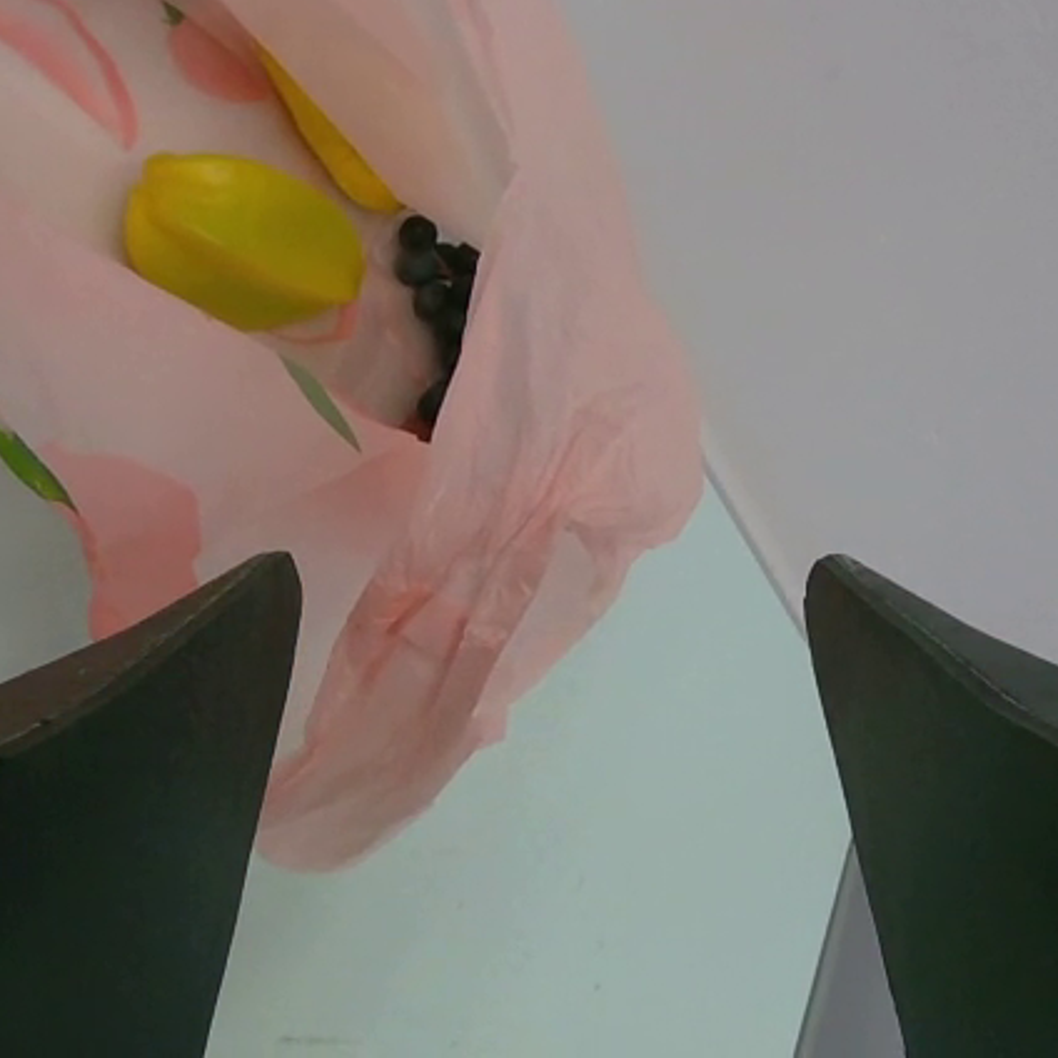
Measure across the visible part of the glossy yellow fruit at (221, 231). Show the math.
Physical size ≈ 8.8 cm
Opposite edges: (133, 187), (354, 297)
Apparent size = √((354 - 133)² + (297 - 187)²) = 247 px
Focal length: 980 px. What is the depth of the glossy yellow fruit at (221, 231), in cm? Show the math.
Depth = focal length · physical size / apparent size = 980 · 8.8 / 247 = 34.9 cm
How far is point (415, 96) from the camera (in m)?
0.370
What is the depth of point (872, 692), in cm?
12.0
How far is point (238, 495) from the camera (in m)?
0.250
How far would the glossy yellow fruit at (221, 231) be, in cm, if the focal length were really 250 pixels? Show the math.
Depth = focal length · physical size / apparent size = 250 · 8.8 / 247 = 8.9 cm
